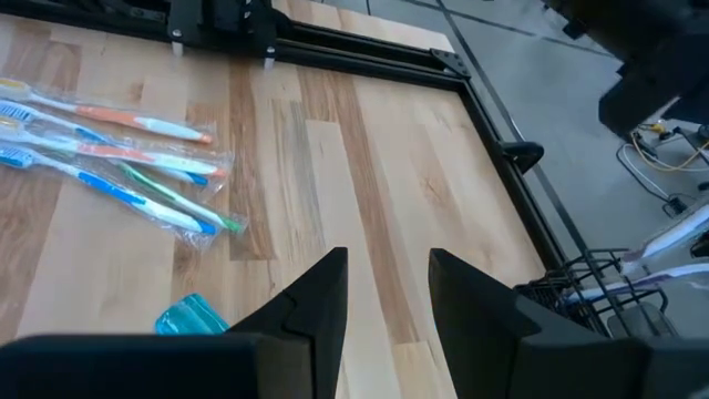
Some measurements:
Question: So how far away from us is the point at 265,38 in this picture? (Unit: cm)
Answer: 45 centimetres.

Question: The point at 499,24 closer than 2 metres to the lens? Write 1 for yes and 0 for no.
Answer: 0

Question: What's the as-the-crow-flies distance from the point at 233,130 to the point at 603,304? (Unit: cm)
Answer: 42 centimetres.

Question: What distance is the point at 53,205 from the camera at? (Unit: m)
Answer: 0.28 metres.

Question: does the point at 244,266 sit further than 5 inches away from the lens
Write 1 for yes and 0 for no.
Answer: 1

